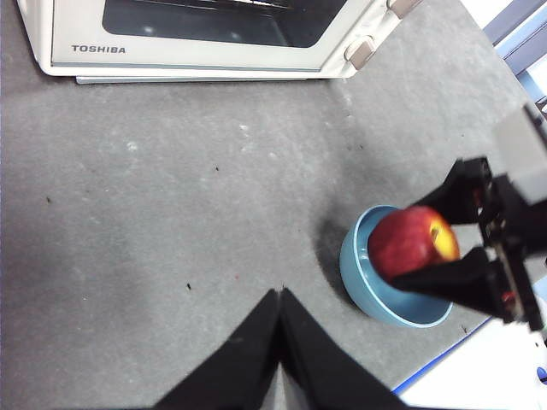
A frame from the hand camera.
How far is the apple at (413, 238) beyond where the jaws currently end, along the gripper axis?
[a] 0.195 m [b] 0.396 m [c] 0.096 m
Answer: a
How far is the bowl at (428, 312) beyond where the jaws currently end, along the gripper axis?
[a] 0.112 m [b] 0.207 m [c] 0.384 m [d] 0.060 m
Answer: b
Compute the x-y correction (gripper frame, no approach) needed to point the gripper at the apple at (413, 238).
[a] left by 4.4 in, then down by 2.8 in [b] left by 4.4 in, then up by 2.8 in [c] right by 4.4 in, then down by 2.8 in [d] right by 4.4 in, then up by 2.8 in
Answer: c
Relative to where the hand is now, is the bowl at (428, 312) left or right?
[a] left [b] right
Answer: b
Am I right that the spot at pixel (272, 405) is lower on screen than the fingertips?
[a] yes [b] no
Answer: a
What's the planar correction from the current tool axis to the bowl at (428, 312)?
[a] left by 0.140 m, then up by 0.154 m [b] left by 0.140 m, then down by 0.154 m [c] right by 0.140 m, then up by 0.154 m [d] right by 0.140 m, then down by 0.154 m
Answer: d
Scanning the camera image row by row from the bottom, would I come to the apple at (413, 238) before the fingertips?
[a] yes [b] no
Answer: b
